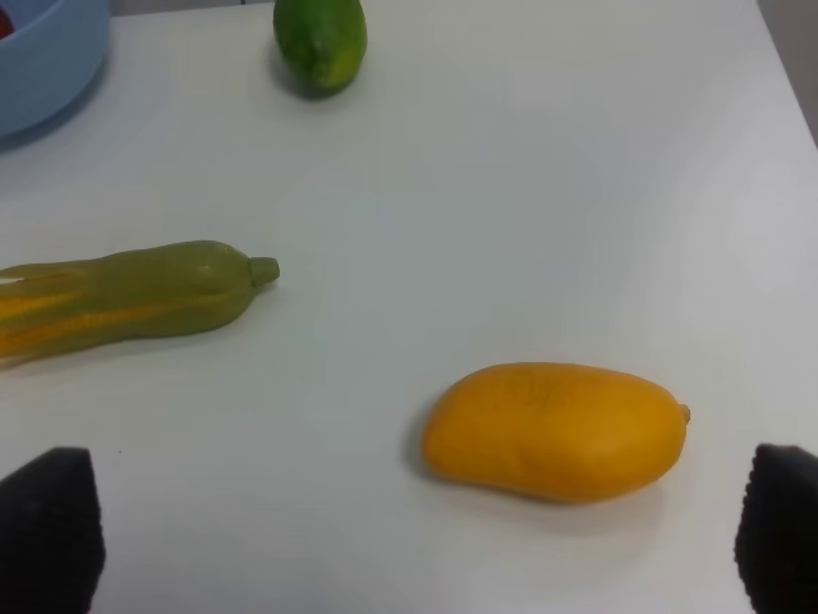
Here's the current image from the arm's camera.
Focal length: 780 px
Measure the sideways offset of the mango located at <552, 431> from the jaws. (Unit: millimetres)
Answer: Right: 64mm.
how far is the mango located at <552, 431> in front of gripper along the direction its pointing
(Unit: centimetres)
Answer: 18.9cm.
